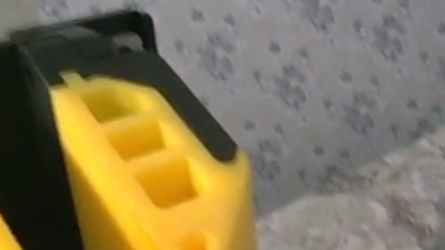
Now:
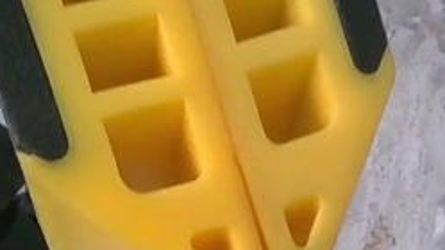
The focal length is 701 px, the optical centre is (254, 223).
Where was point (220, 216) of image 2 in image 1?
moved
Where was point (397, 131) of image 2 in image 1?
out of view
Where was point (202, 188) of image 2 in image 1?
moved
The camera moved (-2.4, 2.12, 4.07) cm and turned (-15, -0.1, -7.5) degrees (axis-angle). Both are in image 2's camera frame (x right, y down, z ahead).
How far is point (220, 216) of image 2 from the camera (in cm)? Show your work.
In image 1: it moved, so can't triangulate
Depth by eye ≈ 8.6 cm
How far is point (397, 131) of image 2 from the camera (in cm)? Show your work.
In image 1: out of view, so can't triangulate
Depth by eye ≈ 51.2 cm
